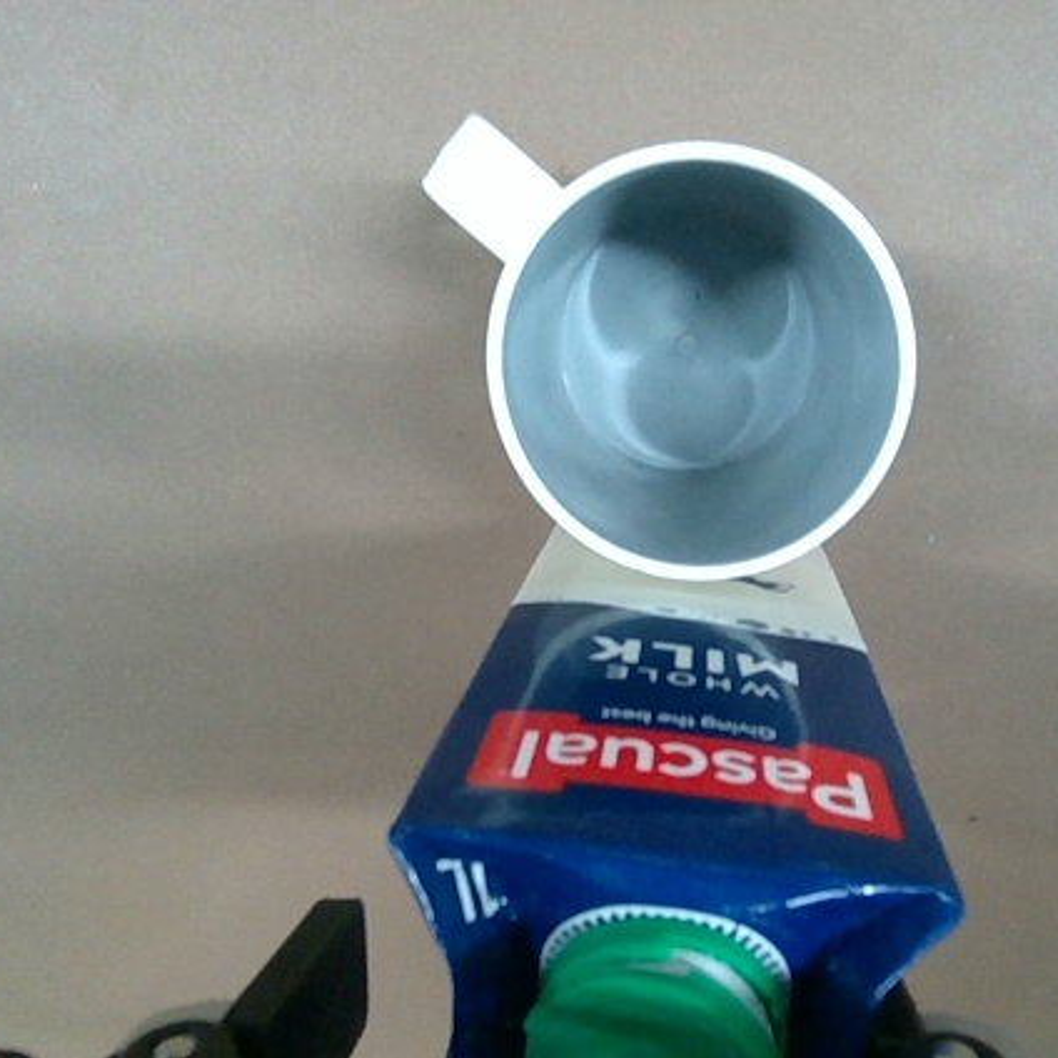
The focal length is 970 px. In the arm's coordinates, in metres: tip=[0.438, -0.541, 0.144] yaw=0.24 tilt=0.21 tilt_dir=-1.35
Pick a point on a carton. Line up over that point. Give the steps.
Carton: at (610, 981)
Where the gripper would land: (593, 975)
Gap right in the image ≈ 0.006 m
Gap up in the image ≈ 0.036 m
Image right, in the arm's axes = (cos(yaw), sin(yaw)) = (cos(0.24), sin(0.24)) = (0.971, 0.238)
Image up, in the arm's axes = (-sin(yaw), cos(yaw)) = (-0.238, 0.971)
Move = gap right × image right + gap up × image up = 0.006 × (0.971, 0.238) + 0.036 × (-0.238, 0.971) = (-0.003, 0.036) m
Goal = tip + move = (0.438, -0.541) + (-0.003, 0.036) = (0.435, -0.505) m
Distance to move = √((-0.003)² + 0.036²) = 0.036 m
Lined up to begin with (within 0.02 m)? 0.036 ≥ 0.02, so no
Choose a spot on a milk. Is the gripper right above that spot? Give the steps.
Milk: at (672, 827)
Where the gripper would land: (593, 975)
Gap right in the image ≈ 0.014 m
Gap up in the image ≈ 0.047 m
Image right, in the arm's axes = (cos(yaw), sin(yaw)) = (cos(0.24), sin(0.24)) = (0.971, 0.238)
Image up, in the arm's axes = (-sin(yaw), cos(yaw)) = (-0.238, 0.971)
Move = gap right × image right + gap up × image up = 0.014 × (0.971, 0.238) + 0.047 × (-0.238, 0.971) = (0.002, 0.049) m
Goal = tip + move = (0.438, -0.541) + (0.002, 0.049) = (0.440, -0.492) m
Distance to move = √(0.002² + 0.049²) = 0.049 m
Lined up (within 0.02 m)? 0.049 ≥ 0.02, so no
